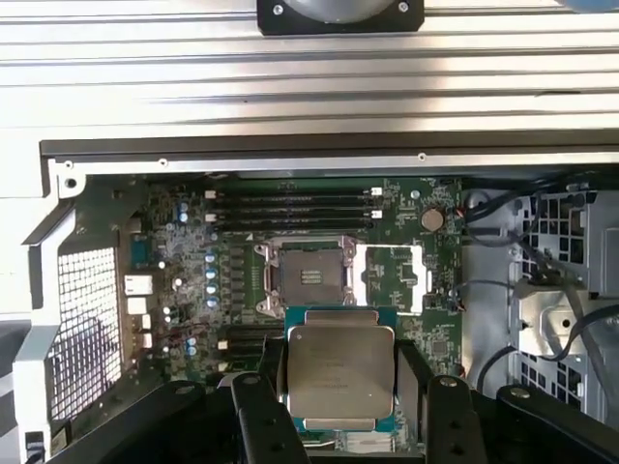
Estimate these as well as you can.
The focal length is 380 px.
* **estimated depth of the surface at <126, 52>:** 7.6 in
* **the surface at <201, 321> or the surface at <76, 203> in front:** the surface at <76, 203>
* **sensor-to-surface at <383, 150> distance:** 8.1 in
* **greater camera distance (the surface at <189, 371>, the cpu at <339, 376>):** the surface at <189, 371>
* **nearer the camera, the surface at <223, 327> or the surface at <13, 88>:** the surface at <13, 88>
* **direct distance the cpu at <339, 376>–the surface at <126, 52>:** 7.4 in
